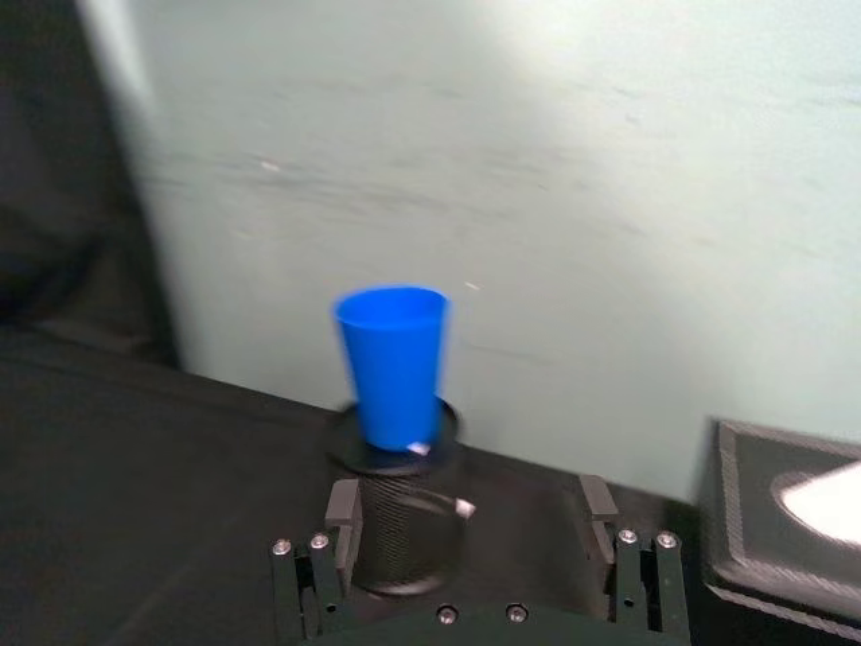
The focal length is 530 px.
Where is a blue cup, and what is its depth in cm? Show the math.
Location: (401, 420)
Endpoints: (391, 287), (391, 450)
Apparent size = 450 - 287 = 163 px
True size ≈ 9.6 cm
Depth = focal length × true size / apparent size = 530 × 9.6 / 163 = 31.2 cm
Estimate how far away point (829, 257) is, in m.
0.51
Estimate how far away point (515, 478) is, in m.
0.42
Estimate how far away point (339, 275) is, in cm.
79.8
